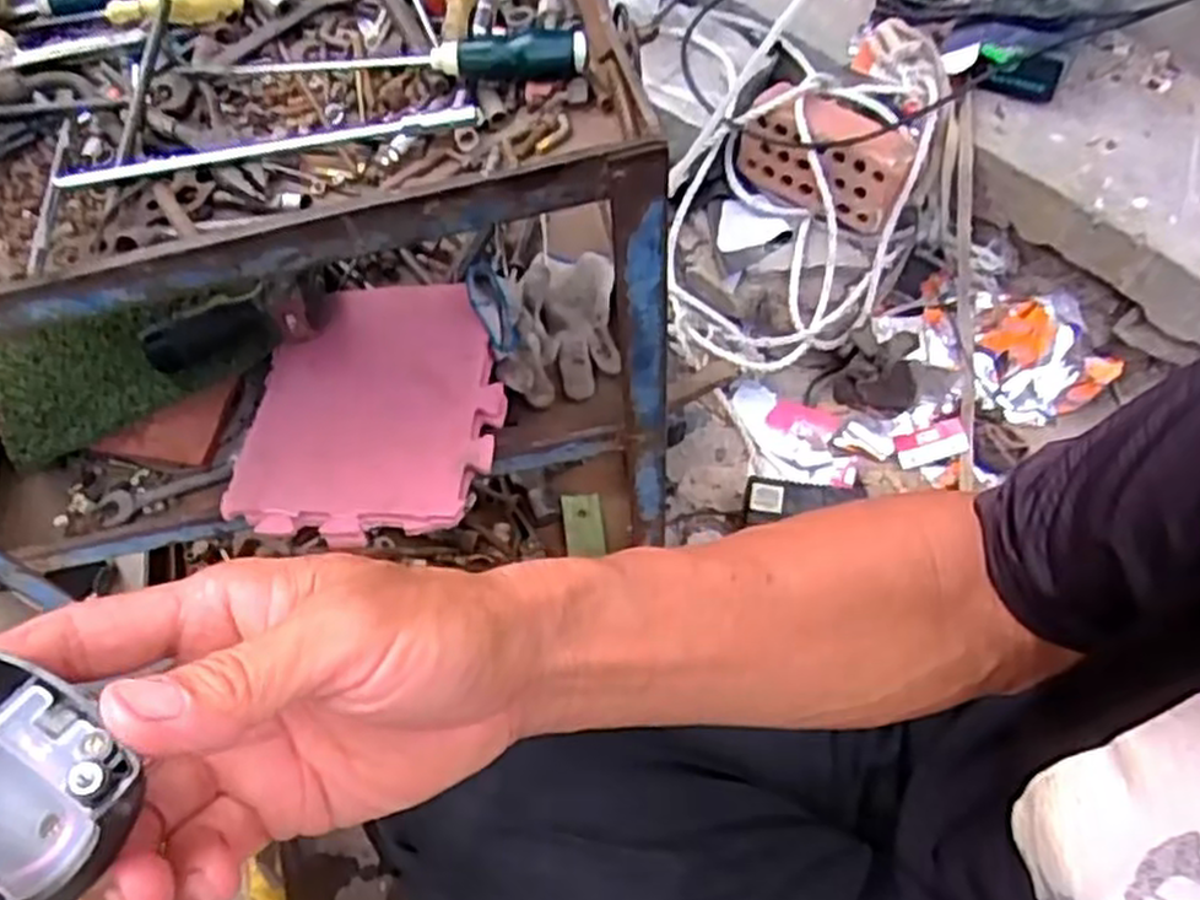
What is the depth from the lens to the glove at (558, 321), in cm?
88.0
